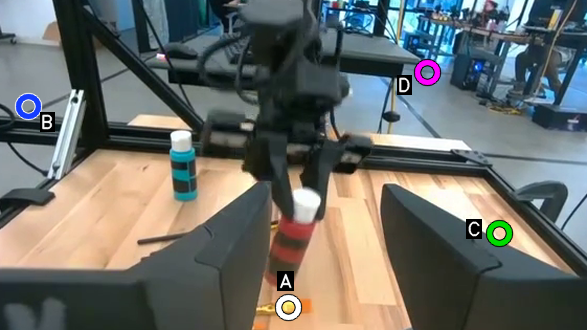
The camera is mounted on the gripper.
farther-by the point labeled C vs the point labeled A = 14.2 centimetres
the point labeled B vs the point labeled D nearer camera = The point labeled B
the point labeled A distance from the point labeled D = 575.0 centimetres
